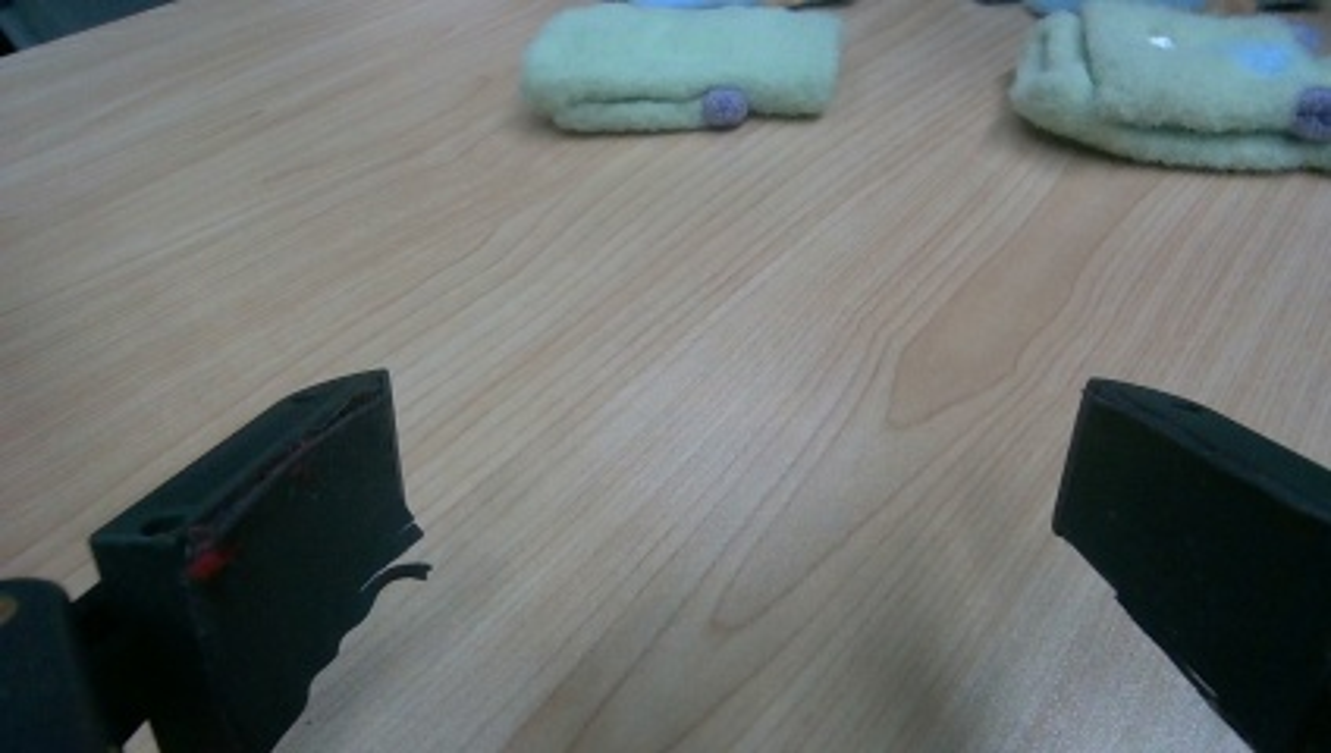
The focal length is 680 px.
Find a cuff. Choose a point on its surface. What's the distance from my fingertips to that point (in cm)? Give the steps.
Where the fingertips would meet: pixel (723, 422), depth ≈ 11.4 cm
Cuff: pixel (676, 67), depth ≈ 23.4 cm
Ahead = object depth - fingertip depth = 23.4 - 11.4 = 12.0 cm
Right of the fingertips ≈ -0.6 cm
Down from the fingertips ≈ -11.4 cm
Straight-line distance = √(ahead² + right² + down²) = √(12.0² + (-0.6)² + (-11.4)²) = 16.6 cm
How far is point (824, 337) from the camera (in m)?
0.166
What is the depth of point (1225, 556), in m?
0.067
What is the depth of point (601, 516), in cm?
13.7
